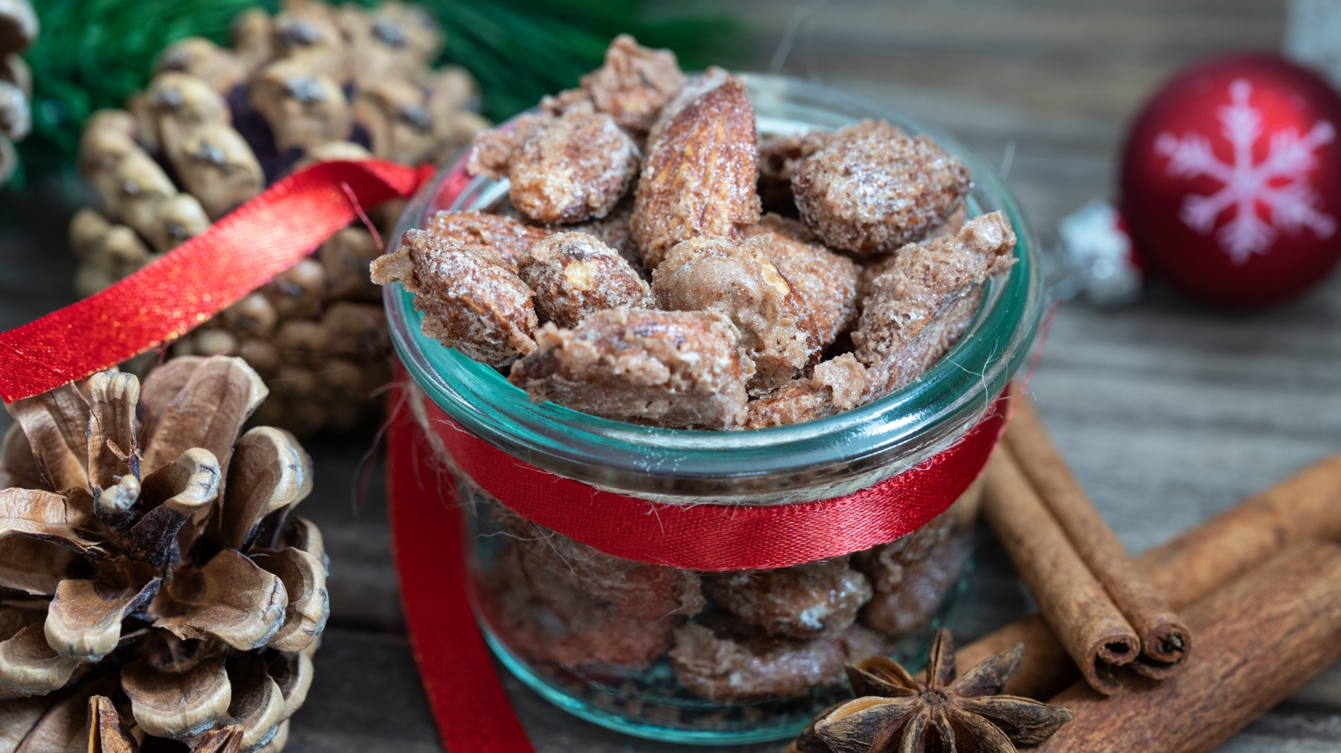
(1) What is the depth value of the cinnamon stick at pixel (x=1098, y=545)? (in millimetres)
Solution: The cinnamon stick at pixel (x=1098, y=545) sits about 219 mm away.
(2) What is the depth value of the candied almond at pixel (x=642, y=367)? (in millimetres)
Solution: The candied almond at pixel (x=642, y=367) sits about 163 mm away.
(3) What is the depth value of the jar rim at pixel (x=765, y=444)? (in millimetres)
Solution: The jar rim at pixel (x=765, y=444) sits about 176 mm away.
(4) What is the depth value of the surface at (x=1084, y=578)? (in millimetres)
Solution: The surface at (x=1084, y=578) sits about 212 mm away.
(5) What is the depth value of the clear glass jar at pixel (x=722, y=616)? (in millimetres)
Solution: The clear glass jar at pixel (x=722, y=616) sits about 198 mm away.
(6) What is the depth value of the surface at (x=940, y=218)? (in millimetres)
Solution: The surface at (x=940, y=218) sits about 196 mm away.
